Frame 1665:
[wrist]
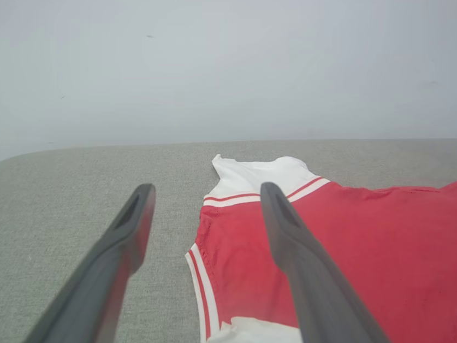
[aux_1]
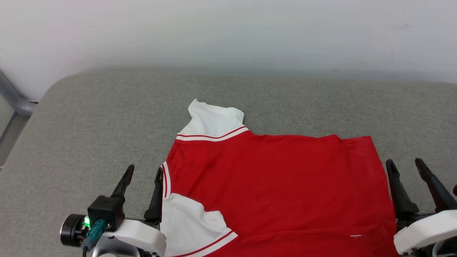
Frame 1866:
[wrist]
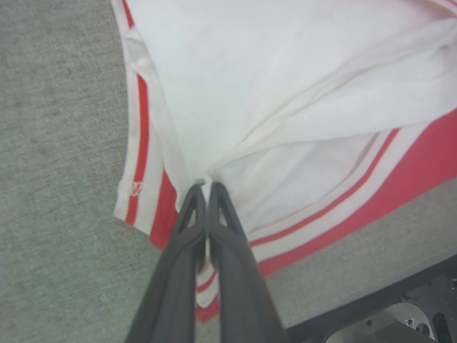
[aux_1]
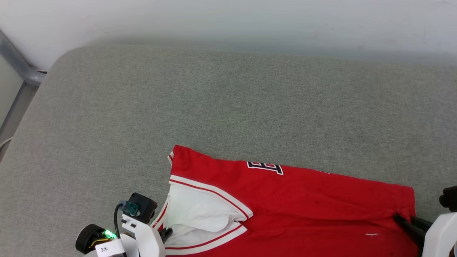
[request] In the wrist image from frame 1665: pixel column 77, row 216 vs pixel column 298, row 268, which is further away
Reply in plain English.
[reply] Pixel column 77, row 216, by depth.
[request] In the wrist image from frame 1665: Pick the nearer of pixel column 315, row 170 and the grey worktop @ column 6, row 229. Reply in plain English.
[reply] The grey worktop @ column 6, row 229, I think.
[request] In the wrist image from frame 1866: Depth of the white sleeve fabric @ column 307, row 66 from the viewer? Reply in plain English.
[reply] Looks like 11.7 centimeters.
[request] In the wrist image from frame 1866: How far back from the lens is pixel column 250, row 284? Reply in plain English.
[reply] Somewhere near 6.5 centimeters.
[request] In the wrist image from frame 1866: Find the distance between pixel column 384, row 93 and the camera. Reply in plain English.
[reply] 12.2 centimeters from the camera.
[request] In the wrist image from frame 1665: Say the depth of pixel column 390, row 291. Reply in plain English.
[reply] Close to 23.2 centimeters.
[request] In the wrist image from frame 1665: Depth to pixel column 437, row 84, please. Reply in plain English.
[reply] Roughly 63.5 centimeters from the viewpoint.
